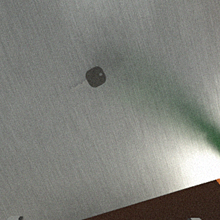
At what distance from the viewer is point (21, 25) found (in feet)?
1.081

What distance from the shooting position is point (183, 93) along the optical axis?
353mm

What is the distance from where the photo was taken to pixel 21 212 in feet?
1.294

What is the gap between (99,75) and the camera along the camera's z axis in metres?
0.343

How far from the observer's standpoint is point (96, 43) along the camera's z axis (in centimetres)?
33.6
